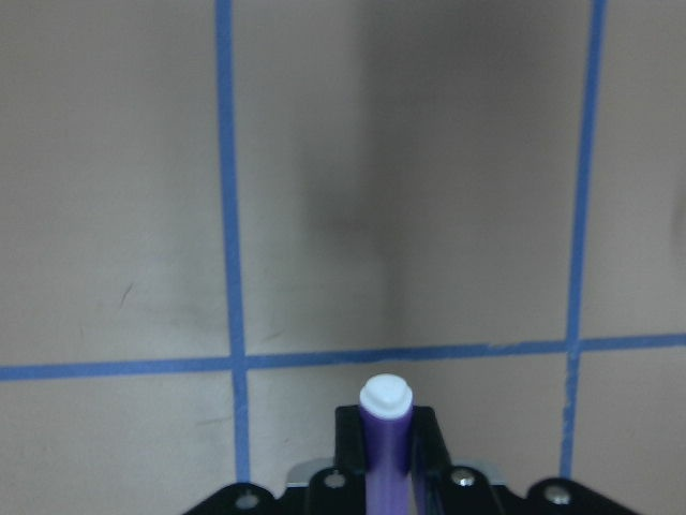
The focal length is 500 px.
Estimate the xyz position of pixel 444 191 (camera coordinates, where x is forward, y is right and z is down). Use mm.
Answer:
(337, 67, -46)

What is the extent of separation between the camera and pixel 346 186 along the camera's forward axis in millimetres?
330

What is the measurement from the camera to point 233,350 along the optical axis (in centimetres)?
34.1

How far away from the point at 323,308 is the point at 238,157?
115mm

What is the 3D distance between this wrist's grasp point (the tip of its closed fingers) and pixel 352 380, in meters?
0.194

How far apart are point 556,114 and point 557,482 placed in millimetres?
286

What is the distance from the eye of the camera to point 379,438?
13.8 centimetres

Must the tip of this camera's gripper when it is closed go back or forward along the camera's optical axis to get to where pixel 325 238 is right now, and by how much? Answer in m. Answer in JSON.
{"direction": "forward", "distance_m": 0.174}

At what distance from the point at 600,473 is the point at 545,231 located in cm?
19.6

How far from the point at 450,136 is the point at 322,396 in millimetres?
199

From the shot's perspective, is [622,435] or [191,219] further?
[622,435]

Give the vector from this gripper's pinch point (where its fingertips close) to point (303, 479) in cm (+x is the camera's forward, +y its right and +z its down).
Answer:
(-4.6, -2.2, -0.7)

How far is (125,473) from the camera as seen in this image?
1.138 ft

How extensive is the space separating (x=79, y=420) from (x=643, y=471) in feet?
1.376

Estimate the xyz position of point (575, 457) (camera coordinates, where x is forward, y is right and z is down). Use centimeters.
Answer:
(37.8, 17.4, 15.1)

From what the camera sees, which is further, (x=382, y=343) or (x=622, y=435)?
(x=622, y=435)

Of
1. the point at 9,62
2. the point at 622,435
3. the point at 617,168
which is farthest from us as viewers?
the point at 622,435

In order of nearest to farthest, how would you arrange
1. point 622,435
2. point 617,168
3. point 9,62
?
point 9,62 → point 617,168 → point 622,435

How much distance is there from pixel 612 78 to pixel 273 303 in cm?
27.5

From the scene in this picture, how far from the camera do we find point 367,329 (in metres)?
0.347

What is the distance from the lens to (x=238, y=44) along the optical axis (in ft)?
1.014

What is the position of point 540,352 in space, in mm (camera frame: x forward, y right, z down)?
(362, 142, 68)

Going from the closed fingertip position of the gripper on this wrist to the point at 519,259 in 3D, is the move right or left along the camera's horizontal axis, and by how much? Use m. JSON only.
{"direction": "right", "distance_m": 0.109}

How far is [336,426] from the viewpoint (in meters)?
0.141

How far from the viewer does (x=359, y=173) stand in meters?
0.330

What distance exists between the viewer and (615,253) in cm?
35.5
